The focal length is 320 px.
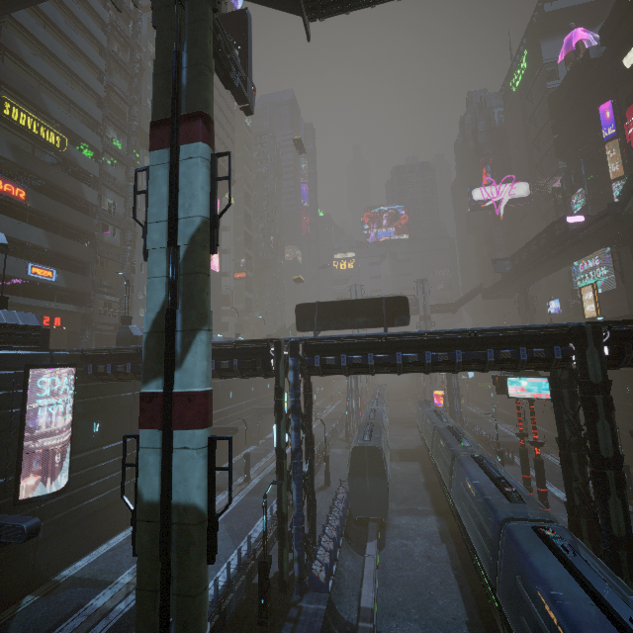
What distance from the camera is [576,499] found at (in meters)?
15.1

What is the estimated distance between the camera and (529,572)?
10.4 meters

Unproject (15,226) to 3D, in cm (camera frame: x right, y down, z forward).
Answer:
(-2348, -705, 2467)

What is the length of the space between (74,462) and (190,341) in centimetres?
1547

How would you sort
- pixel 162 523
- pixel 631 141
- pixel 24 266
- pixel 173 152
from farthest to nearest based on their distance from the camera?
1. pixel 631 141
2. pixel 24 266
3. pixel 173 152
4. pixel 162 523

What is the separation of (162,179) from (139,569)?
38.6 feet

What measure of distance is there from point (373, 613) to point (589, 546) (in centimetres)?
1057

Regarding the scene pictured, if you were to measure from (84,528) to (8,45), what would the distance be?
119 feet

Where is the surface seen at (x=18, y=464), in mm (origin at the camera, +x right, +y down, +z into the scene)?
(-14273, 7077, 15148)

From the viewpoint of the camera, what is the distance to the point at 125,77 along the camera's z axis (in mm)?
40781

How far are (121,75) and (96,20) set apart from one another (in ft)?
22.2

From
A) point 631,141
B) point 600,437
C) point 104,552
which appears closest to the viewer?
point 600,437

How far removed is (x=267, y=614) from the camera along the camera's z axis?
43.5 feet

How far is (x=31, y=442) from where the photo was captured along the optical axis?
1631 centimetres

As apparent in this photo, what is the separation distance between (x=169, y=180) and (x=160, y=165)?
32.9 inches

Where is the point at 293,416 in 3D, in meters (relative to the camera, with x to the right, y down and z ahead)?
(-1.17, 5.06, 15.95)

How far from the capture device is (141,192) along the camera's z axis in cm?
1096

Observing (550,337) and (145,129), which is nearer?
(550,337)

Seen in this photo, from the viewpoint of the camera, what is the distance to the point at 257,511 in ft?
76.7

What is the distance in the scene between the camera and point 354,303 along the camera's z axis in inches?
853

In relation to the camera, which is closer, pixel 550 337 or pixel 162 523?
pixel 162 523

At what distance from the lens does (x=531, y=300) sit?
5694 centimetres

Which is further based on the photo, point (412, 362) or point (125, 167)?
point (125, 167)
